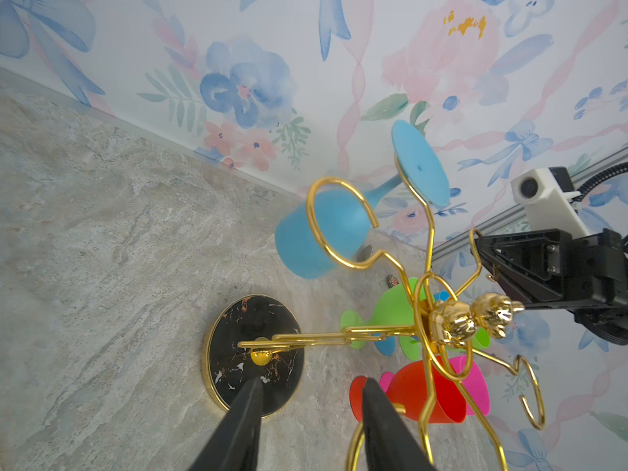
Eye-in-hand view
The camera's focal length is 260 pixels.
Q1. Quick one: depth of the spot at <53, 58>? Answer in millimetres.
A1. about 373 mm

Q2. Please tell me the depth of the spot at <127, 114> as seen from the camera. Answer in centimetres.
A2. about 44.7 cm

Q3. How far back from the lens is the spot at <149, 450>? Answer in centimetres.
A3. about 27.7 cm

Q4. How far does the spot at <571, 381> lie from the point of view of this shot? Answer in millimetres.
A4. about 633 mm

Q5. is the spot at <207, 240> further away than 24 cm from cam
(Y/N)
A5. Y

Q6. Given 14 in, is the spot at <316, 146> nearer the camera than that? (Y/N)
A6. N

